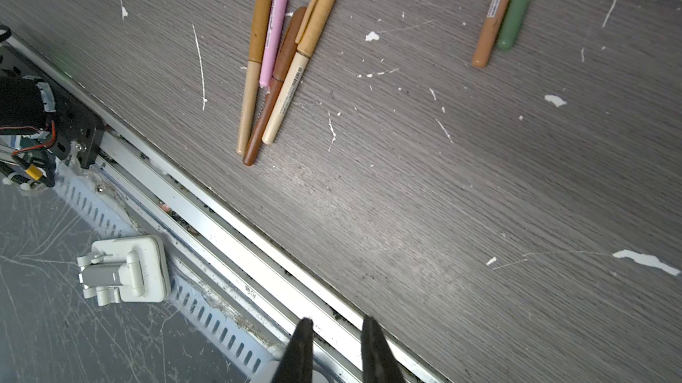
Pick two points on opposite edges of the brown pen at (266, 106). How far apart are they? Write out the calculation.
True size ≈ 13.8 cm
Opposite edges: (245, 164), (303, 7)
Size in the image = √((303 - 245)² + (164 - 7)²) = 167 px
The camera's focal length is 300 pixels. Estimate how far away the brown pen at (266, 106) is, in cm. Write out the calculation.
Distance = focal length · true size / size in the image = 300 · 13.8 / 167 = 24.8 cm
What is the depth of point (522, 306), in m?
0.22
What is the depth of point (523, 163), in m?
0.21
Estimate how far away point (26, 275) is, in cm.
42.3
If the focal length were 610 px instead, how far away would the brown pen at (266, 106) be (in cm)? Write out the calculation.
Distance = focal length · true size / size in the image = 610 · 13.8 / 167 = 50.4 cm
